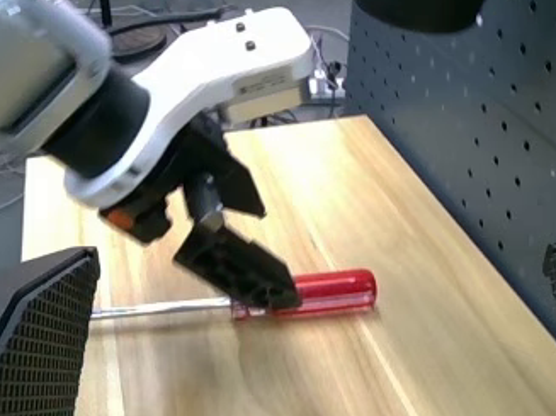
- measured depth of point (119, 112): 26.5 centimetres
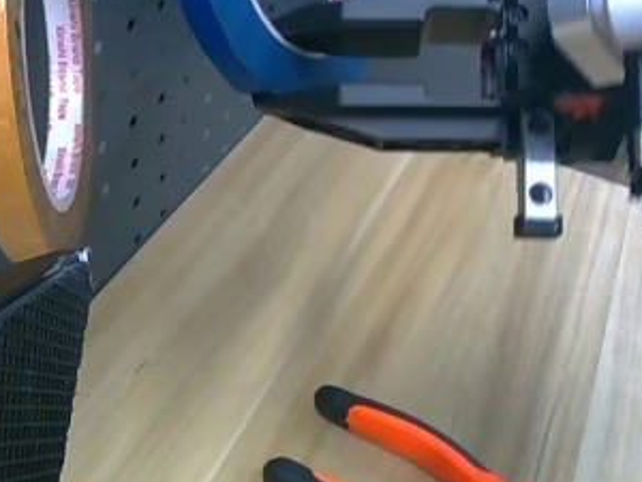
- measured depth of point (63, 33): 22.8 centimetres
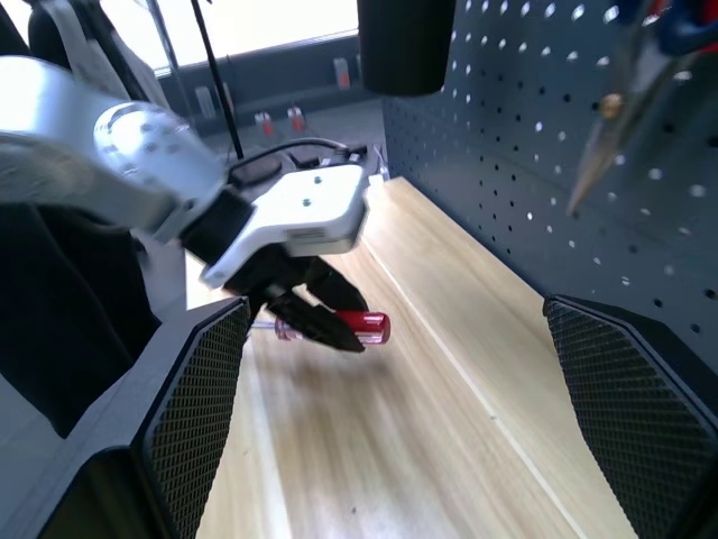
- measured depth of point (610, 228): 27.3 centimetres
